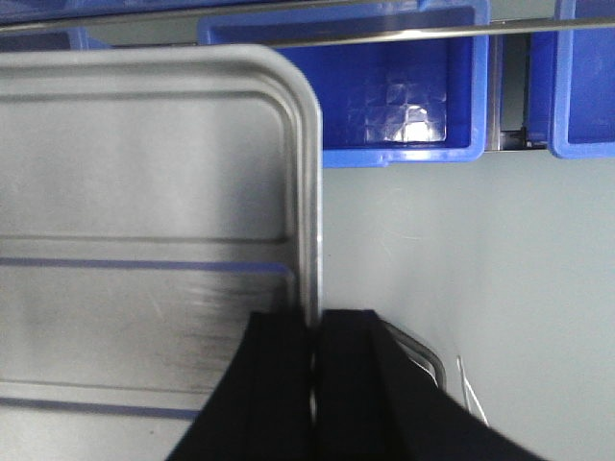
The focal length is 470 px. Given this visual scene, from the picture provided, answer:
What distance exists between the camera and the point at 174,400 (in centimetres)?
13.9

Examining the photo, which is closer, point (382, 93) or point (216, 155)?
point (216, 155)

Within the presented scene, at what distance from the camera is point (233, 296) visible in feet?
0.426

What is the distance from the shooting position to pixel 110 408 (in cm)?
14.2

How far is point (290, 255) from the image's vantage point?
0.126 meters

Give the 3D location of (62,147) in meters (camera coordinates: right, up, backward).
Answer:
(-0.064, 0.017, -0.126)

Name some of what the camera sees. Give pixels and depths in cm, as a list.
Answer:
- tray [145,191]: 12.7 cm

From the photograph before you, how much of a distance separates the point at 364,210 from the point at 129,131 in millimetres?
780

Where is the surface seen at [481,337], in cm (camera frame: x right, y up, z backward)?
(33.1, -23.5, -90.7)

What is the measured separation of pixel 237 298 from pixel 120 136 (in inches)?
2.07

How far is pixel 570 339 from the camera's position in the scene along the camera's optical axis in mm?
895

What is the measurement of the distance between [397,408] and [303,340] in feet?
0.102

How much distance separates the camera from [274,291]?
12.8 centimetres

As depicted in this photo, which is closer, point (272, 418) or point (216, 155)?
point (272, 418)

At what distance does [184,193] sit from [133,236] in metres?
0.019

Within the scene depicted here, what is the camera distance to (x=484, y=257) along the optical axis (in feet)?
2.952

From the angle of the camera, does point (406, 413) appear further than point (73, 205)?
No

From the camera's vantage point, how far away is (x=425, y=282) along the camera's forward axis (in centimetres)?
91.0
